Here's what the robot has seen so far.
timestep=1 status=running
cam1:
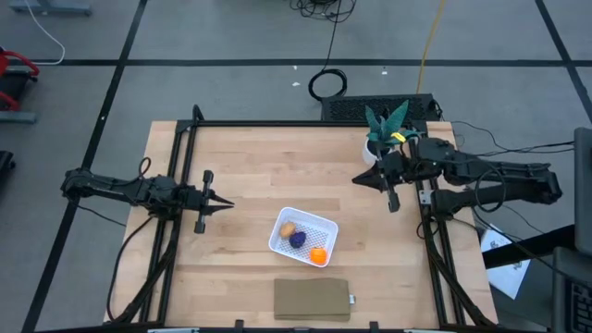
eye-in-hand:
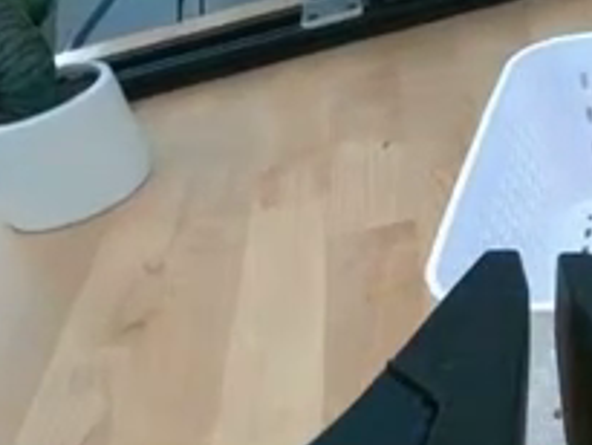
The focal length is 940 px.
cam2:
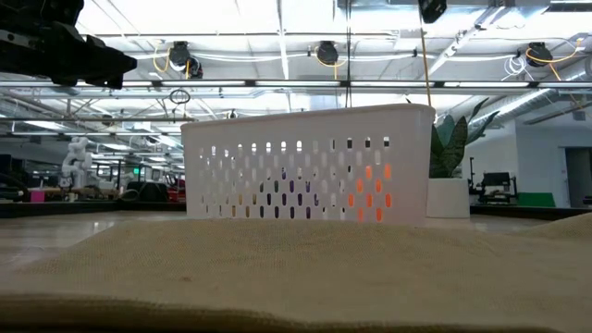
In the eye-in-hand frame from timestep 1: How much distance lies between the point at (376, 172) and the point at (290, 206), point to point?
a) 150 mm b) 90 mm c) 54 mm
c)
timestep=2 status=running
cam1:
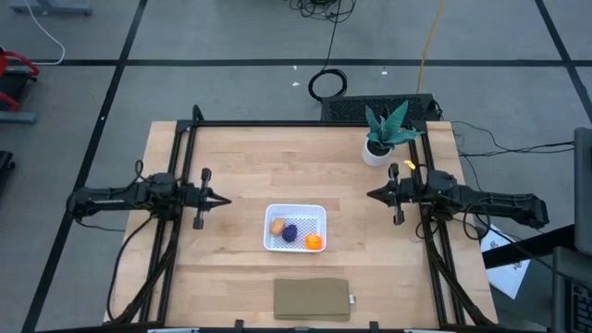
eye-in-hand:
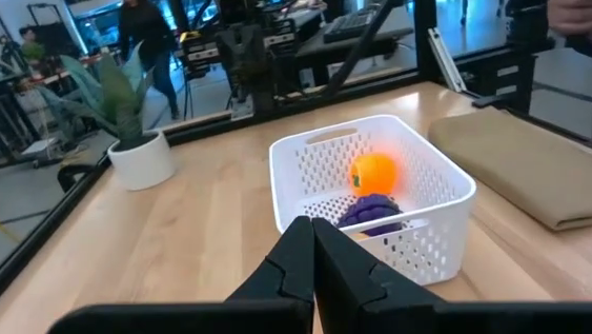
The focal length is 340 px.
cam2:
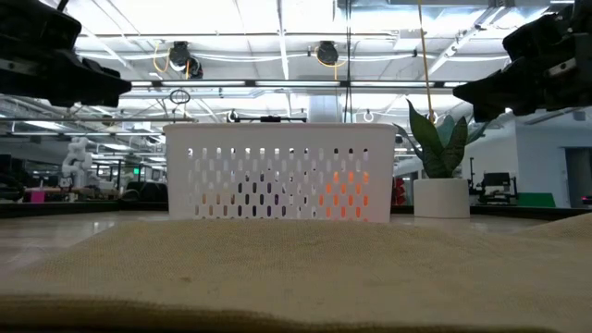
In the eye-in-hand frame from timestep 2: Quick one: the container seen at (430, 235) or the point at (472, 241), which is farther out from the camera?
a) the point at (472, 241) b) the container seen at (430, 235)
a)
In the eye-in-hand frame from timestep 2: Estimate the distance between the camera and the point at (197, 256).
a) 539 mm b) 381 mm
b)
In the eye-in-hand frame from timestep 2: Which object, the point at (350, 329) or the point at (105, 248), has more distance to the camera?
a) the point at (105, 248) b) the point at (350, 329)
a)
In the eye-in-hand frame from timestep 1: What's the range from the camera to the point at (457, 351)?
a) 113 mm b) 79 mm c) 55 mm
b)
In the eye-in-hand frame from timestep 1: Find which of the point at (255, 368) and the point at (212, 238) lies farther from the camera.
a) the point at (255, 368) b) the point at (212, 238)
b)
